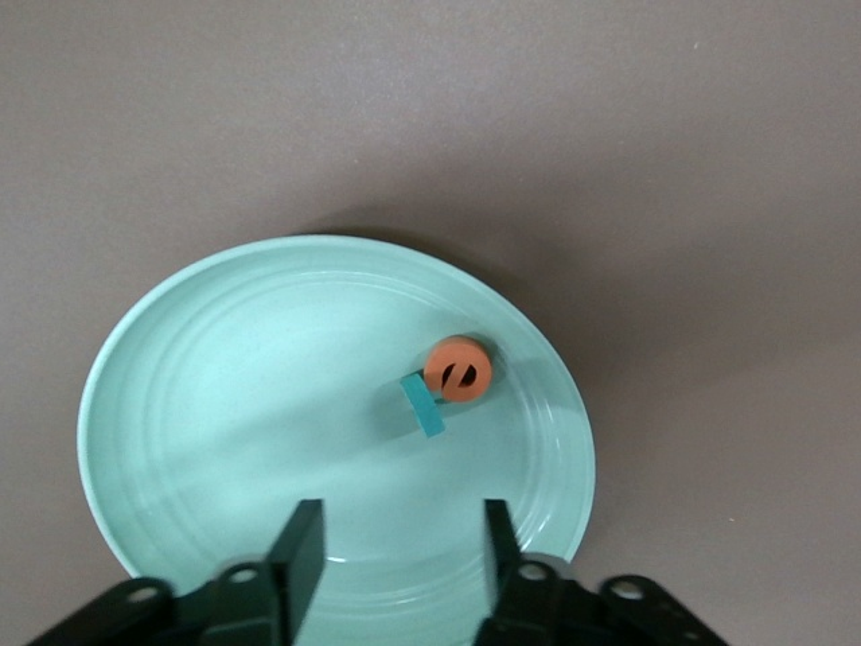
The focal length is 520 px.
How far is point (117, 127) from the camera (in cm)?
18.0
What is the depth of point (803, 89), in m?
0.18
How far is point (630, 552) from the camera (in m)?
0.24
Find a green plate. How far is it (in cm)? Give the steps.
Pixel: (244, 396)
Endpoints: (107, 343), (580, 539)
Apparent size = √((580 − 107)² + (539 − 343)²) = 512 px
Physical size ≈ 19.2 cm
Distance from the camera = focal length × physical size / apparent size = 520 × 19.2 / 512 = 19.5 cm
